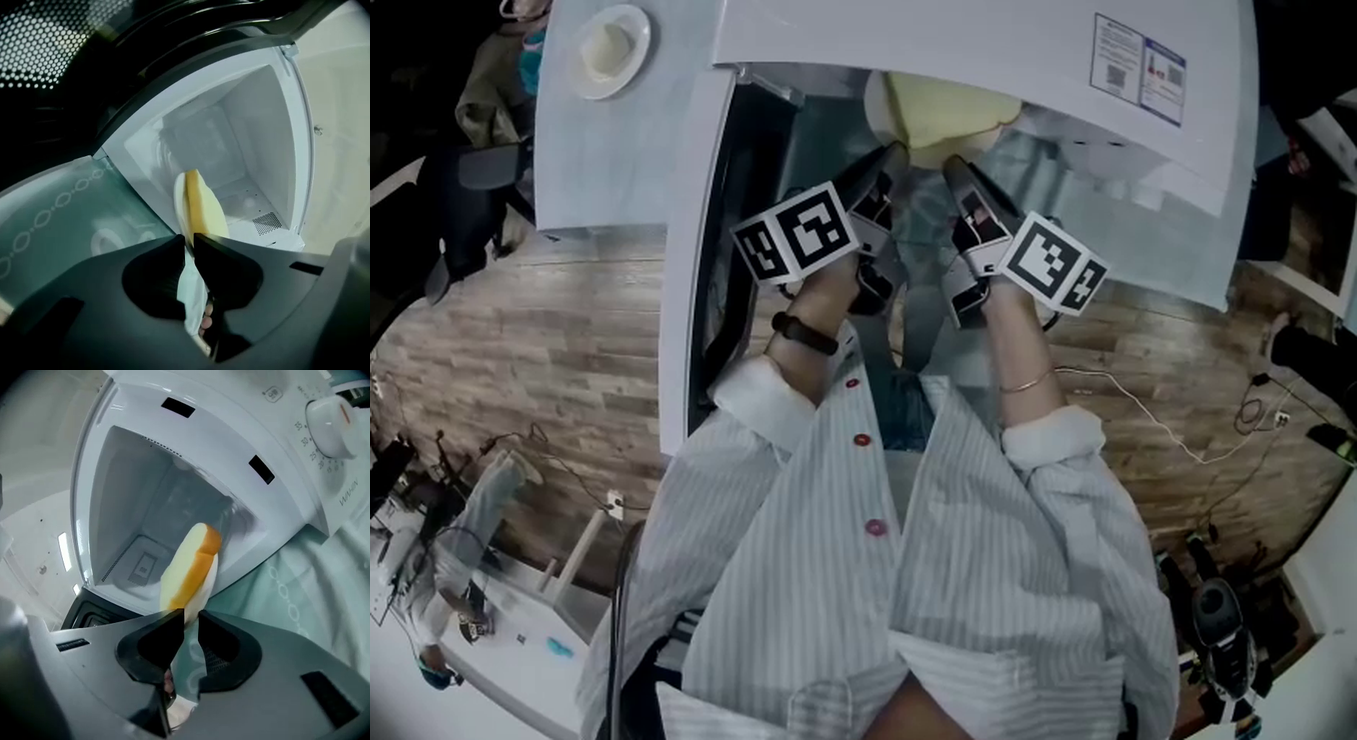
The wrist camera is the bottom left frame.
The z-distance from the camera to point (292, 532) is 82 mm.
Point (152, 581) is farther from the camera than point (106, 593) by 112 mm.
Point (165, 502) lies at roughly 314 mm from the camera.
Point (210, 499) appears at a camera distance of 284 mm.
